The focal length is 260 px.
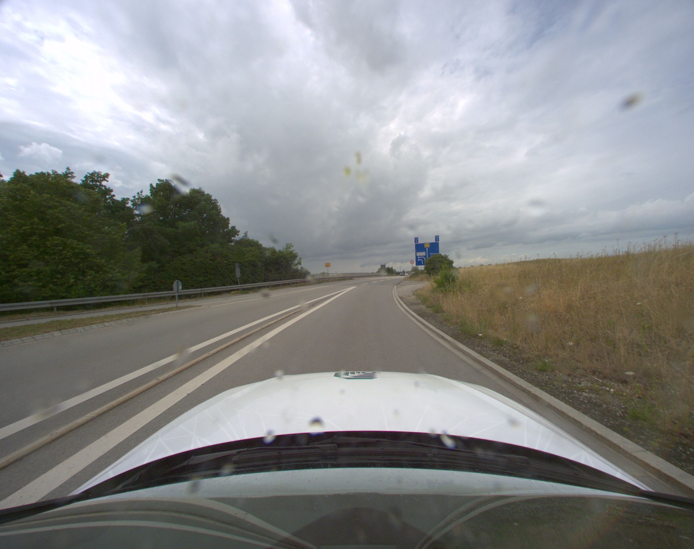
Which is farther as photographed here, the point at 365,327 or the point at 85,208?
the point at 85,208

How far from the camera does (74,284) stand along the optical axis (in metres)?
14.7

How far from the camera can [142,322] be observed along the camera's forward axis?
9136 millimetres

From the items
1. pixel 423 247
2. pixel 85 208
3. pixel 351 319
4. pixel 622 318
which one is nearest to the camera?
pixel 622 318

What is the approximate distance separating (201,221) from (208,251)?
17.3 feet

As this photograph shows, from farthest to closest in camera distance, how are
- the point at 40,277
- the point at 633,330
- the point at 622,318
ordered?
the point at 40,277 > the point at 622,318 > the point at 633,330

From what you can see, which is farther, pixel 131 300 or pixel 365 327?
pixel 131 300

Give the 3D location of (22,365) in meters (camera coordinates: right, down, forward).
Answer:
(-6.08, 1.69, 4.80)

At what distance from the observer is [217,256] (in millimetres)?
28304

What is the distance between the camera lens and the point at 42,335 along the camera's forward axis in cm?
687

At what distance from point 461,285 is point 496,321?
6083mm

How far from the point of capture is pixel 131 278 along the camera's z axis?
17664 mm

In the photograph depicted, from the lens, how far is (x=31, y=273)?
13.6 m

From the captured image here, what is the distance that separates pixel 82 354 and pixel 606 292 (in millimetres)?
10647

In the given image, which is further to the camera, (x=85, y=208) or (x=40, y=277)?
(x=85, y=208)

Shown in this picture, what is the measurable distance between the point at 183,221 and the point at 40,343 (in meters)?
28.6

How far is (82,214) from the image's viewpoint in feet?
53.6

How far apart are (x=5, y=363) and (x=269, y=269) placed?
29253 millimetres

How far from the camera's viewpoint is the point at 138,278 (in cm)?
1948

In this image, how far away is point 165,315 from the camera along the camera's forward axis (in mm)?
10548

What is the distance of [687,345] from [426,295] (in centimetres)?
937

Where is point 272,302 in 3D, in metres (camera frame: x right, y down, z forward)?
(-4.66, 1.69, 15.20)

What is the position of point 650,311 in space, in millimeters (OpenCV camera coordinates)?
(4725, 594, 4104)
